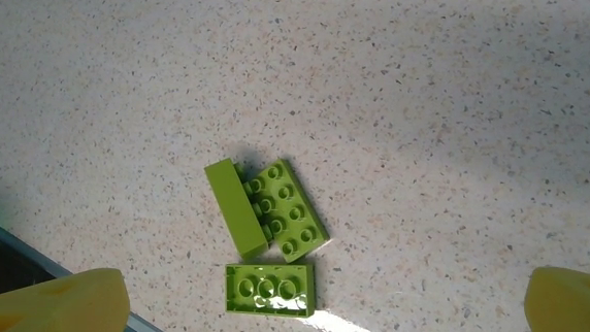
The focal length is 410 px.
After turning the picture upside down, would the light green lego at 252,236 end up nearer the top edge than the upended green brick at 259,289? No
Seen from the wrist camera, should the robot steer its gripper left or right to retreat from the upended green brick at 259,289? Right
